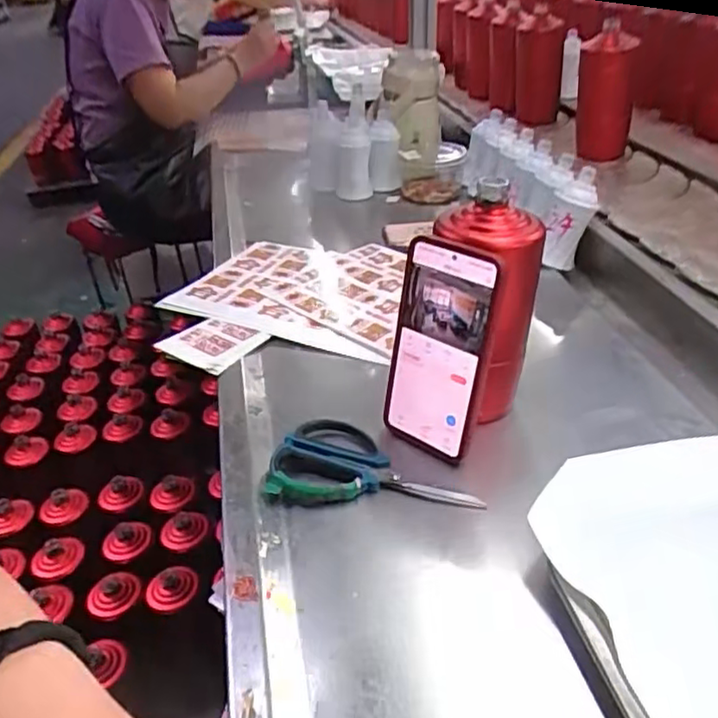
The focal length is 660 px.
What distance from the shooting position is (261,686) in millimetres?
370

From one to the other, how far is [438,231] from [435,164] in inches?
23.70

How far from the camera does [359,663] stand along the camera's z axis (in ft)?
1.25

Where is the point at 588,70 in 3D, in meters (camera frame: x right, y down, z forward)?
(0.382, -0.479, 1.113)

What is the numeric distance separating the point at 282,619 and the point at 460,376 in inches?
8.55

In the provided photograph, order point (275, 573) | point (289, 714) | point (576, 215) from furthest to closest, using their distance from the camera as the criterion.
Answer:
1. point (576, 215)
2. point (275, 573)
3. point (289, 714)

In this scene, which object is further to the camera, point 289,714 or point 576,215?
point 576,215

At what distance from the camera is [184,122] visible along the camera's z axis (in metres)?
1.43

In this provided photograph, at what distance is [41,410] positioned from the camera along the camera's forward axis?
1341 mm

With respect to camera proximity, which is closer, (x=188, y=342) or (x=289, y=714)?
(x=289, y=714)

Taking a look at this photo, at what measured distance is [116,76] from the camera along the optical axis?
1355mm

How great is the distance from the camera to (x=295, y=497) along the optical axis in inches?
19.47

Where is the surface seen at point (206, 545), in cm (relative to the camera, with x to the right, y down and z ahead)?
(-24.2, 29.5, 102.6)

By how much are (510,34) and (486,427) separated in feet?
4.39

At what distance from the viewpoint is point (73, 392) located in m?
1.38

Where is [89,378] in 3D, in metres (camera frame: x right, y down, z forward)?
(-0.583, 0.041, 1.414)

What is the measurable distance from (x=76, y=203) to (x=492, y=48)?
5.871 feet

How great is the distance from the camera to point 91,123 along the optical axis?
1448 millimetres

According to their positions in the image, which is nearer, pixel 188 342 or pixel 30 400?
pixel 188 342

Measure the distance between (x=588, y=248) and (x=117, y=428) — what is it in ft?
3.01

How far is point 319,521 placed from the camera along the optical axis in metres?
0.48

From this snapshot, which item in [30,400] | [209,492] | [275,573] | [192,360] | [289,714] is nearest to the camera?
[289,714]

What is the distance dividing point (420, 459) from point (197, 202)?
101.4cm
